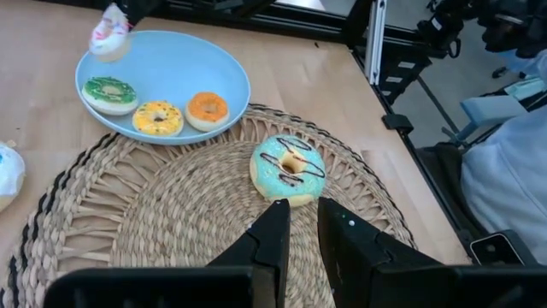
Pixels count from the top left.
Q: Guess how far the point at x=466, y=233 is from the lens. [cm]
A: 33.8
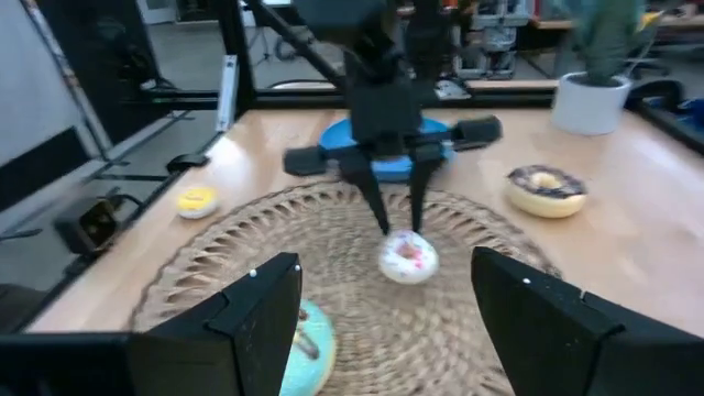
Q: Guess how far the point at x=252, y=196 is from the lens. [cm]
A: 44.8
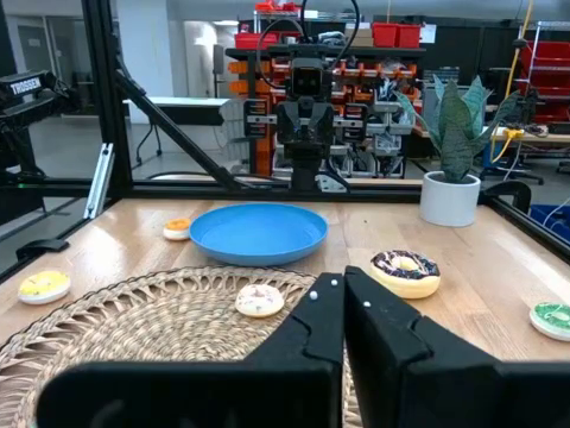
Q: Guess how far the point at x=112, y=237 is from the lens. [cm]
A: 58.7
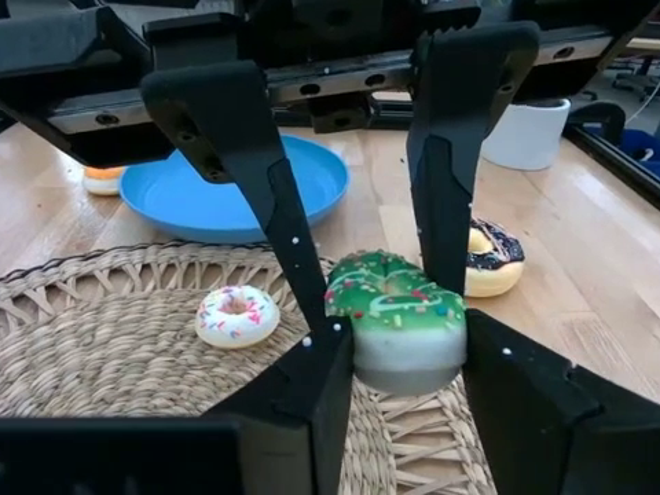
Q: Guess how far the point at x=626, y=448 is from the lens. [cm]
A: 4.6
